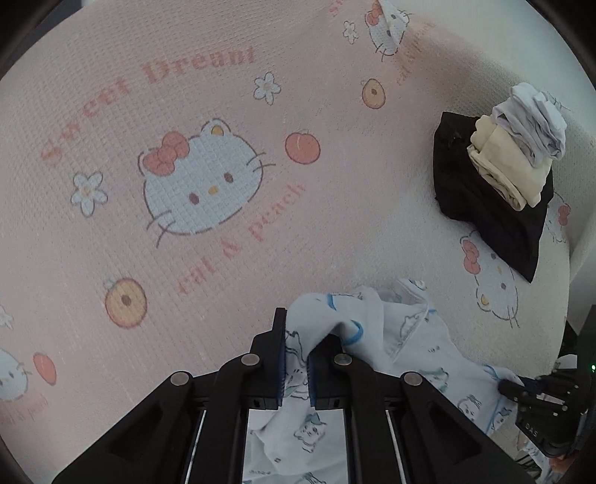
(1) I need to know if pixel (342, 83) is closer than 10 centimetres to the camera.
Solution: no
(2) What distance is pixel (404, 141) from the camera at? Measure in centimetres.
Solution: 35 centimetres
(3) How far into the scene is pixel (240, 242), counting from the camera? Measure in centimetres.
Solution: 28 centimetres
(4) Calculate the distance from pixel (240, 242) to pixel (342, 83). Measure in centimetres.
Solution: 31 centimetres
